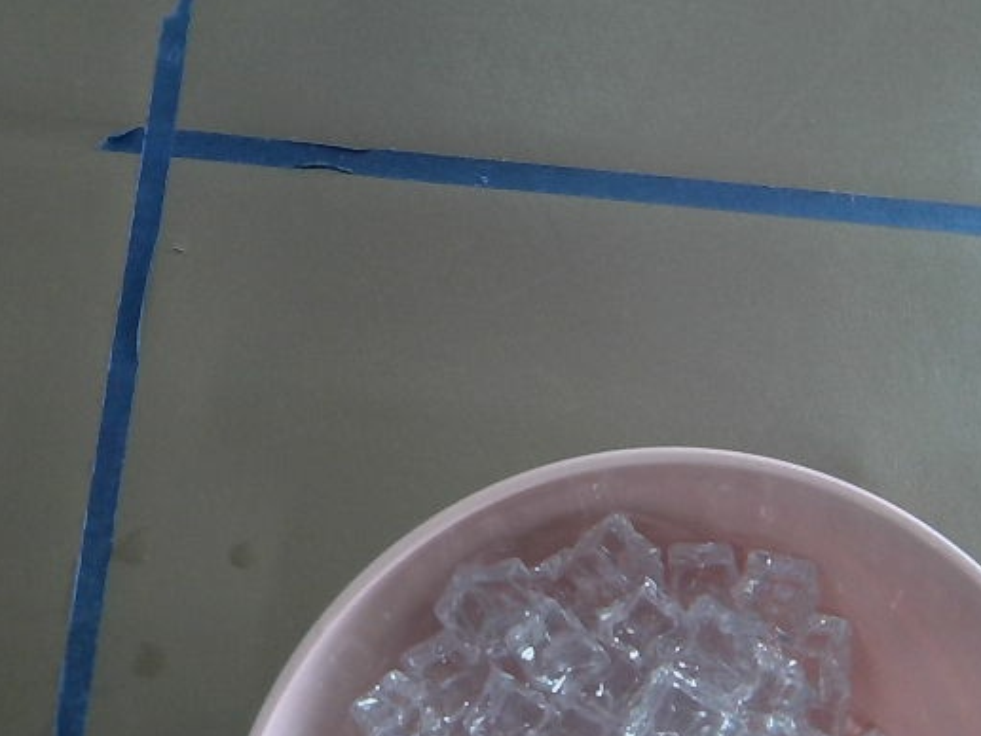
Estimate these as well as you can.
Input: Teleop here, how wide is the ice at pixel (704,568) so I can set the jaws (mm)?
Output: 20 mm
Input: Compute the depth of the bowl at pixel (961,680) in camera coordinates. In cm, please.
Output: 22.4 cm
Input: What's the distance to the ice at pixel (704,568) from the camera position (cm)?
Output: 25.4 cm
